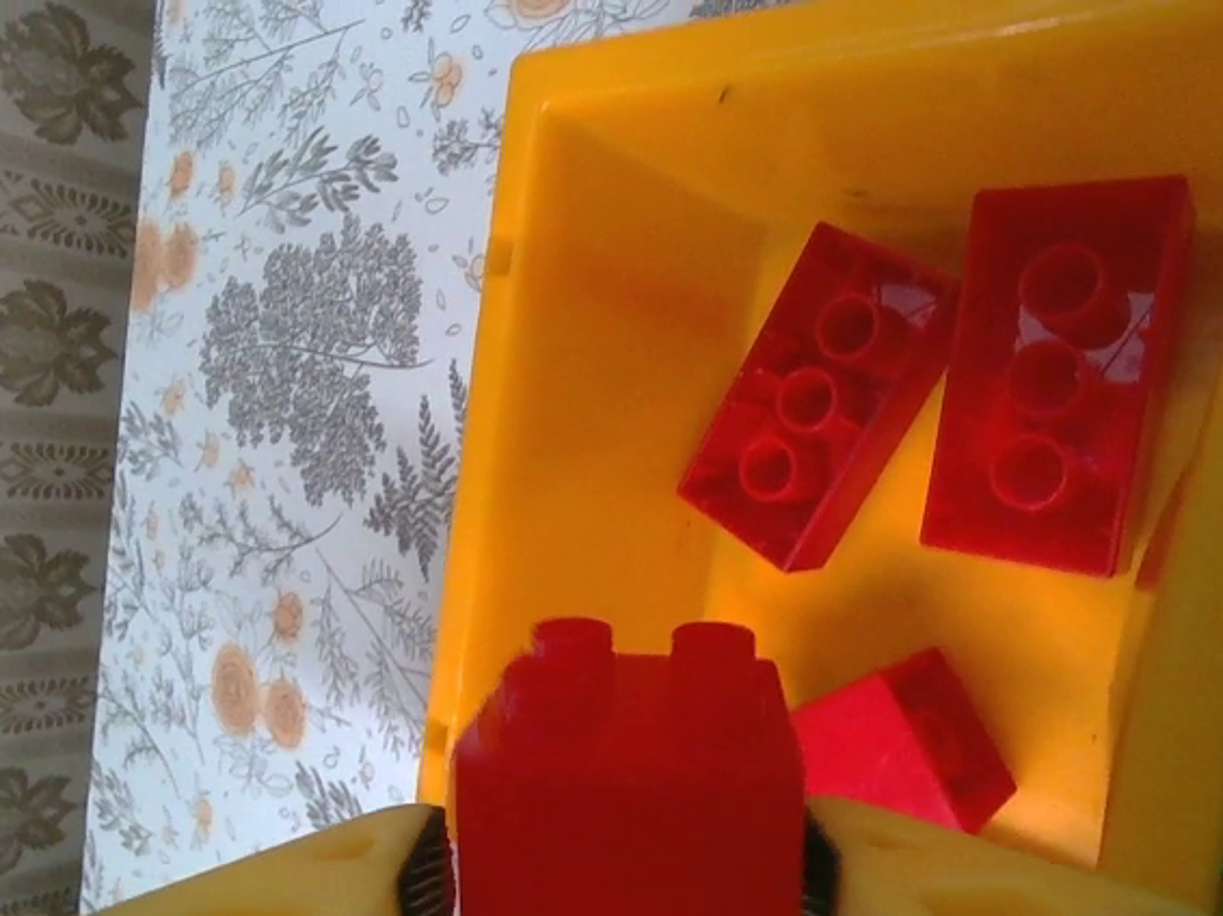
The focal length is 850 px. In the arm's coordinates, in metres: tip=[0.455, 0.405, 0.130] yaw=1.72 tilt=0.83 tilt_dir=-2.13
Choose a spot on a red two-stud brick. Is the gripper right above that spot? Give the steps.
Red two-stud brick: pixel (627, 811)
Going straight down, the gripper lands at: (617, 839)
Gap right in the picture ≈ 0.010 m
Gap up in the picture ≈ 0.007 m
Picture right, in the arm's axes = (cos(yaw), sin(yaw)) = (cos(1.72), sin(1.72)) = (-0.149, 0.989)
Picture up, in the arm's axes = (-sin(yaw), cos(yaw)) = (-0.989, -0.149)
Move = gap right × picture right + gap up × picture up = 0.010 × (-0.149, 0.989) + 0.007 × (-0.989, -0.149) = (-0.008, 0.009) m
Target = tip + move = (0.455, 0.405) + (-0.008, 0.009) = (0.447, 0.414) m
Distance to move = √((-0.008)² + 0.009²) = 0.012 m
Lined up (within 0.02 m)? 0.012 < 0.02, so yes
